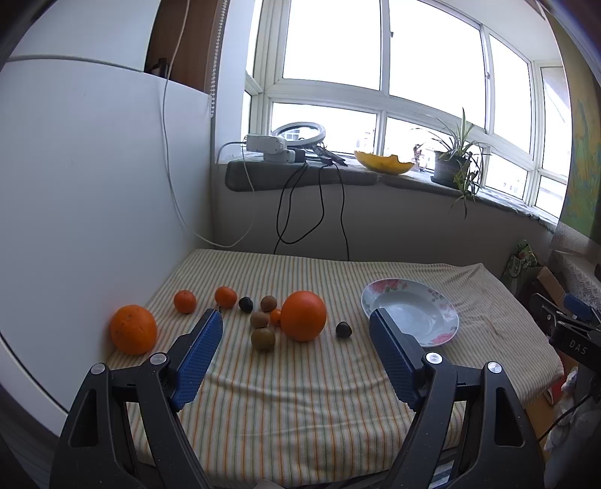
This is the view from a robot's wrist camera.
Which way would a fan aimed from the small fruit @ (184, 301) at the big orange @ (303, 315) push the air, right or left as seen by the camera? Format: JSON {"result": "right"}
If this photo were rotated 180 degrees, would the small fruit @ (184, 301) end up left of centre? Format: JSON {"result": "no"}
